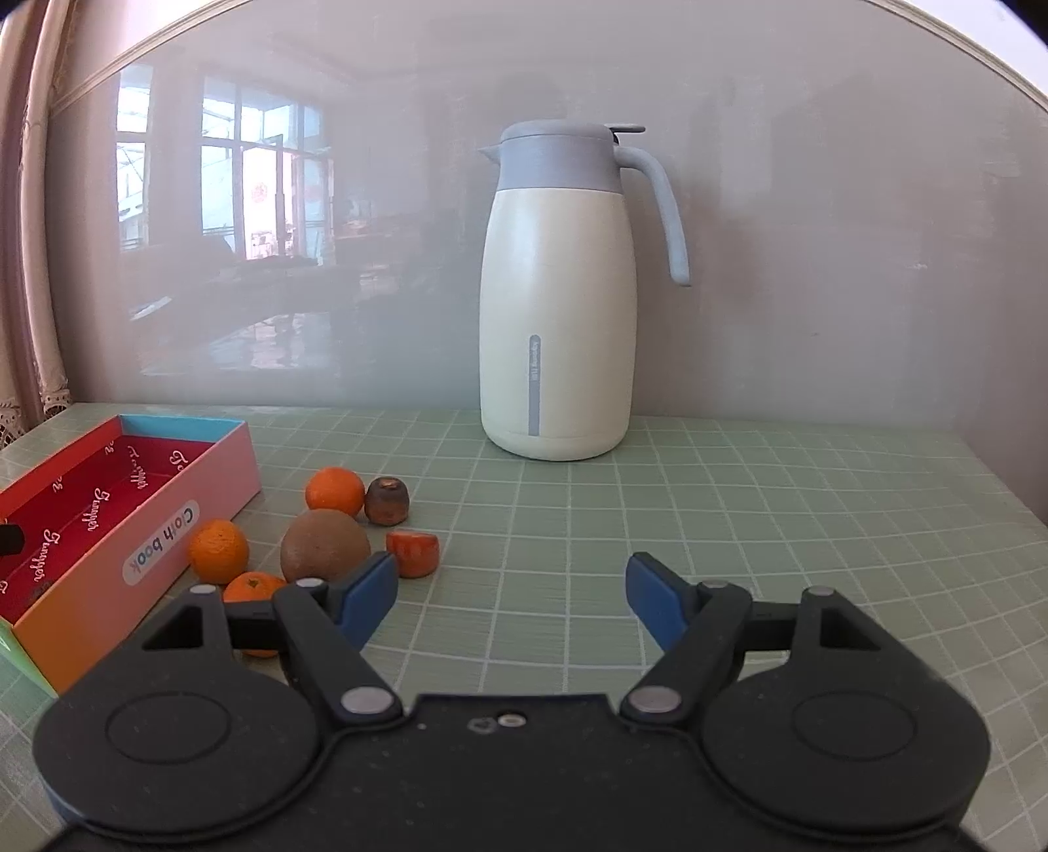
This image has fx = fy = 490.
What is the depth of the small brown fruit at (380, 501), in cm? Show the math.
Real size ~ 2.8 cm
Edges: (365, 501), (409, 501)
Size in the image = 409 - 365 = 44 px
Depth = focal length * real size / size in the image = 490 * 2.8 / 44 = 31.2 cm
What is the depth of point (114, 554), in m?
0.19
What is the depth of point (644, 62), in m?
0.35
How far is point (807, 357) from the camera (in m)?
0.44
